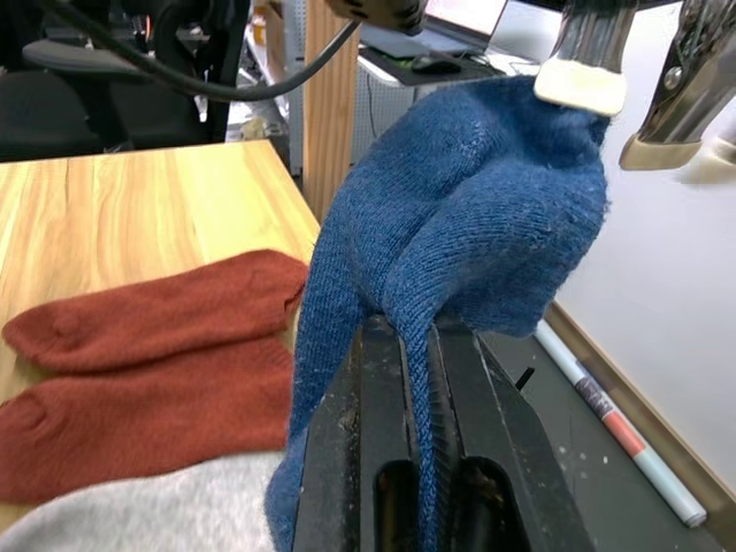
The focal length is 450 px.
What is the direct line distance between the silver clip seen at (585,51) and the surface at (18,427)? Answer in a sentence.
The direct distance between the silver clip seen at (585,51) and the surface at (18,427) works out to 0.298 metres.
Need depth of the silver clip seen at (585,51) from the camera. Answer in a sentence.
The camera is separated from the silver clip seen at (585,51) by 0.109 metres.
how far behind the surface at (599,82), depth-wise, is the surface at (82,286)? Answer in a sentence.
Relative to the surface at (599,82), the surface at (82,286) is further back by 0.233 metres.
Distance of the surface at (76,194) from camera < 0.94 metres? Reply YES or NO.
YES
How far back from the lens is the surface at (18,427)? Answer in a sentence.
Along the camera's viewing axis, the surface at (18,427) is 0.231 metres out.
